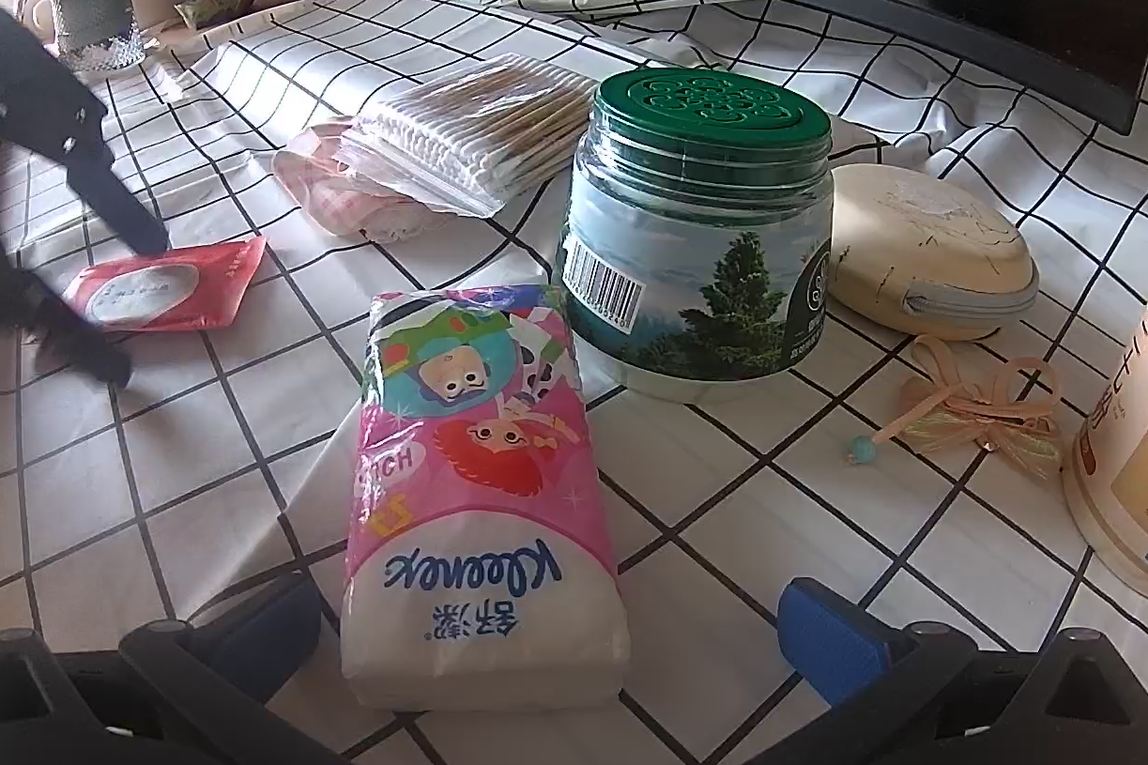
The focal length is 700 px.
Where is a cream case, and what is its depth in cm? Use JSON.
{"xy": [927, 251], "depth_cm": 20.3}
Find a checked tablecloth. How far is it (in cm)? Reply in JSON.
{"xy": [726, 537], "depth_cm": 16.4}
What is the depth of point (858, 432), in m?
0.189
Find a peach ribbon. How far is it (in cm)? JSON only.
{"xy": [980, 417], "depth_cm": 18.6}
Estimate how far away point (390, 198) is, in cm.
25.4
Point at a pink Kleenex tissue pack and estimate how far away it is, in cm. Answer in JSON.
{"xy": [482, 499], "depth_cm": 13.8}
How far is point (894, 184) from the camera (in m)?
0.236
